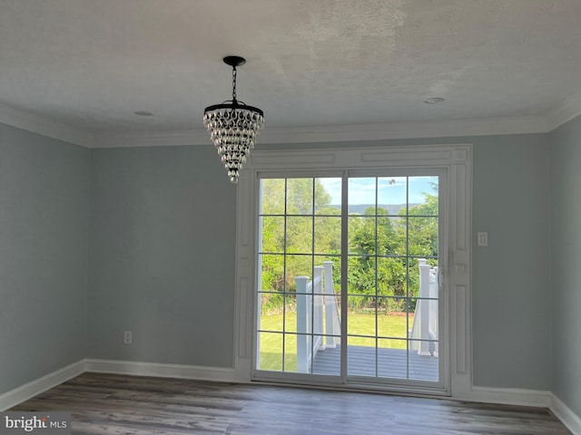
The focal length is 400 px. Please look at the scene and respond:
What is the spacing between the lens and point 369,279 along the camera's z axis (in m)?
3.86

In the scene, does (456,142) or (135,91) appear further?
(456,142)

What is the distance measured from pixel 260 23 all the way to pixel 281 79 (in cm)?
75

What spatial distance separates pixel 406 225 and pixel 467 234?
1.77 feet

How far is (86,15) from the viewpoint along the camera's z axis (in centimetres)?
183

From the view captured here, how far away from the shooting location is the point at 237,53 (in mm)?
2215

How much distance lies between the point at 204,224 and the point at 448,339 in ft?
8.36

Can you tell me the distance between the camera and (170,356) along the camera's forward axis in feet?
13.5

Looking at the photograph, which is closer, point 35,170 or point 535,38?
point 535,38

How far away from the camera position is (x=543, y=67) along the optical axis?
2.38m

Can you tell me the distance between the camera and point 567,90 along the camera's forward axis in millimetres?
2771

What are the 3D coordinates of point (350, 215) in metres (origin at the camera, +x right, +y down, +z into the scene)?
(0.58, -0.02, 3.90)

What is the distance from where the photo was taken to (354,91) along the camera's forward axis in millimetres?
2848

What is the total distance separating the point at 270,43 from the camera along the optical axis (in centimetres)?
209

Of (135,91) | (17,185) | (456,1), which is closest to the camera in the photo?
(456,1)

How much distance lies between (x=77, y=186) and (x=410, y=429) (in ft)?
12.5

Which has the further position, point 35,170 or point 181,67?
point 35,170

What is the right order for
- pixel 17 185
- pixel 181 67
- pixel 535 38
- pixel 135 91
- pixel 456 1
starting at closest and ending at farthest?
pixel 456 1, pixel 535 38, pixel 181 67, pixel 135 91, pixel 17 185

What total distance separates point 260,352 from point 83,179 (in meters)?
2.57

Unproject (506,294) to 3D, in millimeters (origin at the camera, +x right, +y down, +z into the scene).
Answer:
(1890, 672, 3543)

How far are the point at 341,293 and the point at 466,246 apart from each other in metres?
1.21

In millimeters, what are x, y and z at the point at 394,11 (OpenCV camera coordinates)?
(454, -901, 1764)

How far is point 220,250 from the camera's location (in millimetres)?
4051
